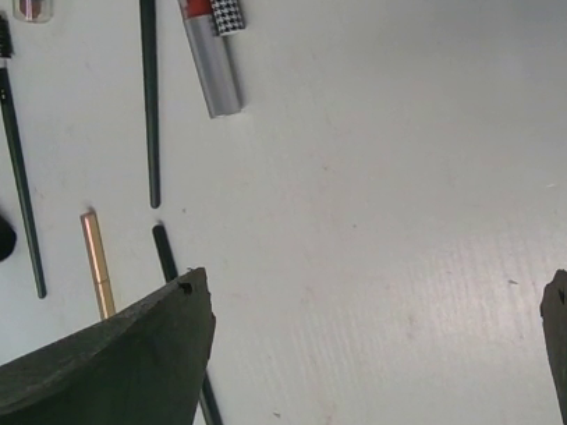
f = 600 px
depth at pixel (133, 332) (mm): 108
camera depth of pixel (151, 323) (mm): 115
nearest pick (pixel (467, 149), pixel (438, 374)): pixel (467, 149)
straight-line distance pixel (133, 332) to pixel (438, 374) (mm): 158
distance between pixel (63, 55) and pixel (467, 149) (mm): 219
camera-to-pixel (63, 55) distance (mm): 321
